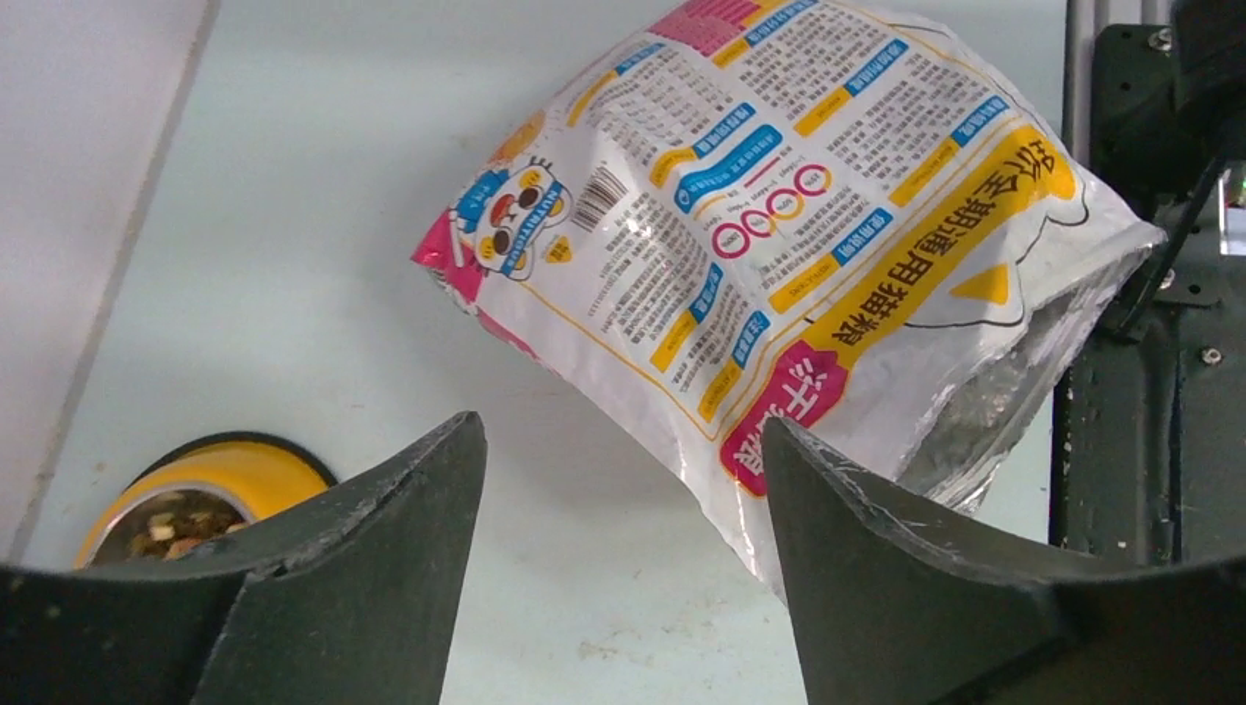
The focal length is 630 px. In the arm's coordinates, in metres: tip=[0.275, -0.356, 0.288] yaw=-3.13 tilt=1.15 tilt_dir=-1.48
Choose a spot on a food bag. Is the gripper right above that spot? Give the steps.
Food bag: at (789, 228)
Spot straight below the gripper: (669, 472)
Offset right in the picture: about 0.059 m
Offset up in the picture: about 0.114 m
Picture right, in the arm's axes = (cos(yaw), sin(yaw)) = (cos(-3.13), sin(-3.13)) = (-1.000, -0.012)
Picture up, in the arm's axes = (-sin(yaw), cos(yaw)) = (0.012, -1.000)
Move = offset right * picture right + offset up * picture up = 0.059 * (-1.000, -0.012) + 0.114 * (0.012, -1.000) = (-0.058, -0.115) m
Goal = tip + move = (0.275, -0.356) + (-0.058, -0.115) = (0.217, -0.471) m
Length of the move = sqrt((-0.058)^2 + (-0.115)^2) = 0.129 m
Lined up (within 0.02 m)? 0.129 >= 0.02, so no
